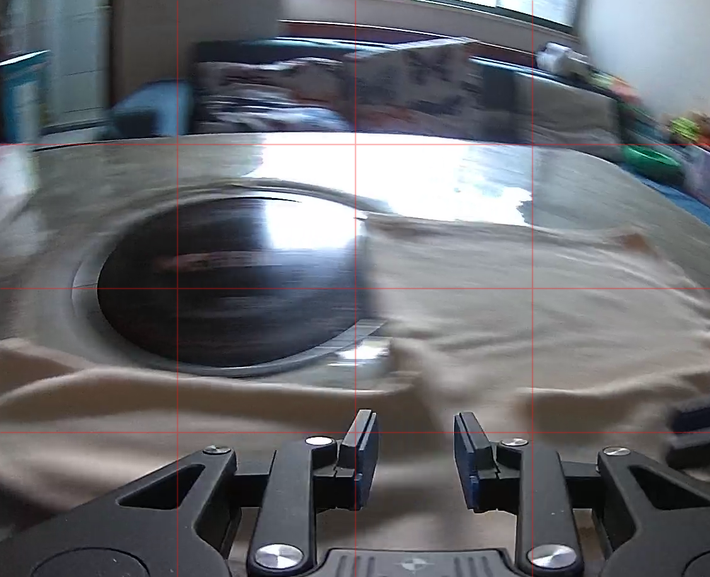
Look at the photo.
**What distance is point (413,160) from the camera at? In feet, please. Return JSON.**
{"estimate_ft": 1.8}

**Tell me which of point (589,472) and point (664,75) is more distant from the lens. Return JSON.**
{"estimate": "point (664,75)"}

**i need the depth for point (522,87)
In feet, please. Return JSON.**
{"estimate_ft": 6.8}

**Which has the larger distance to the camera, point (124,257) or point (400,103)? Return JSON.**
{"estimate": "point (400,103)"}

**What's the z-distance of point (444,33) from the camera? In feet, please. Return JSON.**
{"estimate_ft": 8.5}

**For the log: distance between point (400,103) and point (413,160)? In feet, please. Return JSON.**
{"estimate_ft": 5.0}

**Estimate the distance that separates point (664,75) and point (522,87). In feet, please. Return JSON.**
{"estimate_ft": 3.2}

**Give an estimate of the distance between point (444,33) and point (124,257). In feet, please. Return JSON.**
{"estimate_ft": 9.3}

